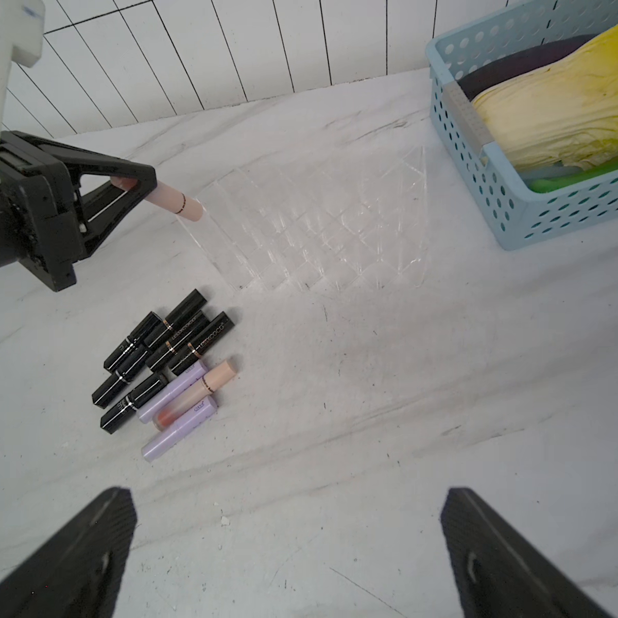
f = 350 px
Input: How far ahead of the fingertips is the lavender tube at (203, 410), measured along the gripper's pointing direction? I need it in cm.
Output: 19.9
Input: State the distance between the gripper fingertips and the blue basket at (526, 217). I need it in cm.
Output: 29.4
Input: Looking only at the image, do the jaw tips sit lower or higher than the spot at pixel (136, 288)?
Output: lower
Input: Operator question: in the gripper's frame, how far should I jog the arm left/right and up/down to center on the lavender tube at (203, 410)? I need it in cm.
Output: left 8.4, down 14.7
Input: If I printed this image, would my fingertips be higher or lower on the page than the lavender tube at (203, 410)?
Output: lower
